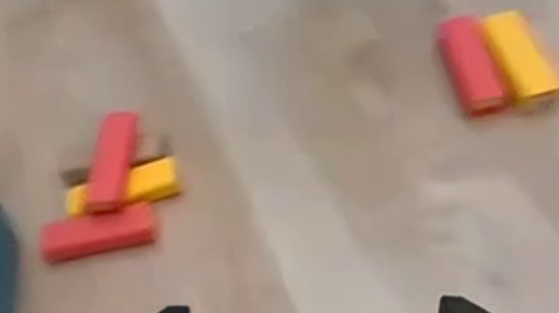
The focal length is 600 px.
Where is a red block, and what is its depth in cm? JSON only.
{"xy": [96, 233], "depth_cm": 37.0}
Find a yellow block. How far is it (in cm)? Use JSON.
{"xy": [536, 81], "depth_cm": 34.1}
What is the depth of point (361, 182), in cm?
35.4
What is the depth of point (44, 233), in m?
0.381
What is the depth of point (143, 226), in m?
0.364
